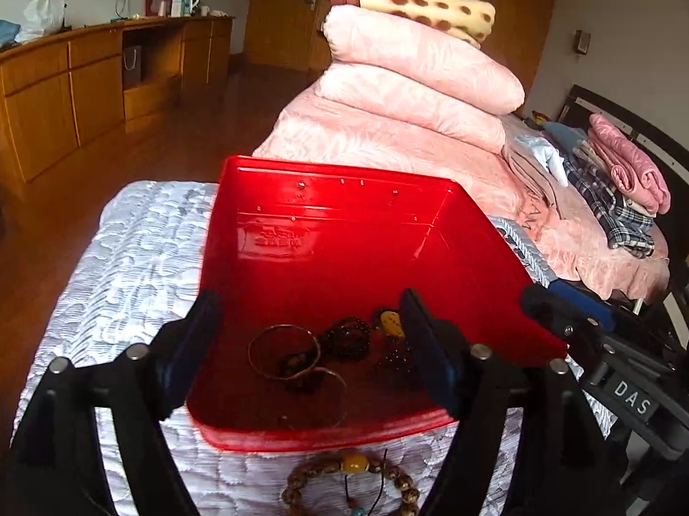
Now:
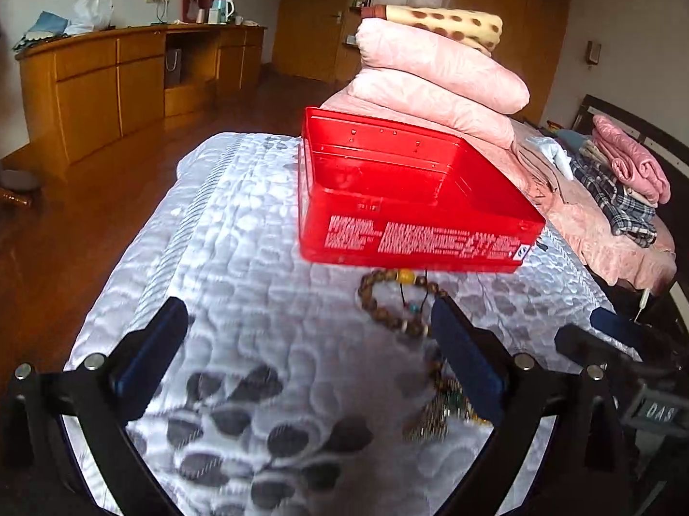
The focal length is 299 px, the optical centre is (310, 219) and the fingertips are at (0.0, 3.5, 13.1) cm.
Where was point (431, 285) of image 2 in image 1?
[389, 471]
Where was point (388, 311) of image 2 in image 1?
out of view
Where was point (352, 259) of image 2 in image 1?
[279, 442]
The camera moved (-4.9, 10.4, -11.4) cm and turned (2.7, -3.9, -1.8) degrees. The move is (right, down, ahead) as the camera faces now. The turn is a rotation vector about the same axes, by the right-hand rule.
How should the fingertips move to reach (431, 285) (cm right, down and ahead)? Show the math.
Match in image 1: (389, 471)
Lens distortion: too large to triangulate
Estimated depth ≈ 22.8 cm
Right of the camera ≈ 10.0 cm
Down from the camera ≈ 5.5 cm
From the fingertips = (right, down, depth) - fingertips = (10.0, 5.5, 22.8) - (0.0, 3.5, 13.1) = (10.0, 2.0, 9.7) cm
If I closed now, would that point be between the fingertips? no
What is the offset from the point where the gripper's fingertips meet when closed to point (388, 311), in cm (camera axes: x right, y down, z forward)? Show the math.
Match in image 1: out of view, so can't triangulate
Estimated depth ≈ 20.0 cm
Right of the camera ≈ 5.5 cm
Down from the camera ≈ 6.6 cm
From the fingertips = (right, down, depth) - fingertips = (5.5, 6.6, 20.0) - (0.0, 3.5, 13.1) = (5.5, 3.1, 6.9) cm
If I closed now, would that point be between the fingertips? no
